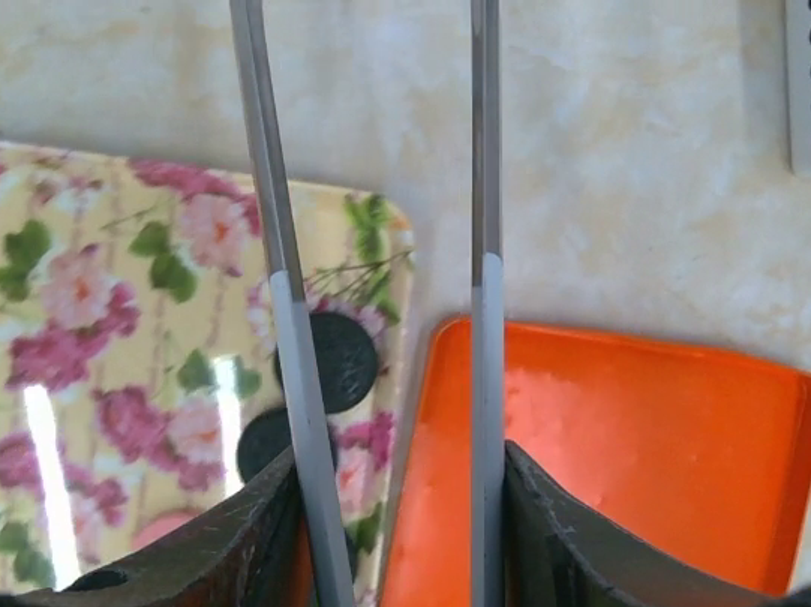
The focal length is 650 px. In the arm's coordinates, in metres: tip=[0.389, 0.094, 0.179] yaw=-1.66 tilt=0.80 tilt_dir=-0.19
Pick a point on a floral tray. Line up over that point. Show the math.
Floral tray: pixel (81, 328)
Going straight down, the gripper lands at: (381, 385)
Gap right in the image ≈ -0.133 m
Gap up in the image ≈ 0.025 m
Image right, in the arm's axes = (cos(yaw), sin(yaw)) = (cos(-1.66), sin(-1.66)) = (-0.089, -0.996)
Image up, in the arm's axes = (-sin(yaw), cos(yaw)) = (0.996, -0.089)
Move = gap right × image right + gap up × image up = -0.133 × (-0.089, -0.996) + 0.025 × (0.996, -0.089) = (0.037, 0.130) m
New position = tip + move = (0.389, 0.094) + (0.037, 0.130) = (0.426, 0.224) m
Distance to move = √(0.037² + 0.130²) = 0.135 m
Already lined up (within 0.02 m)? 0.135 ≥ 0.02, so no
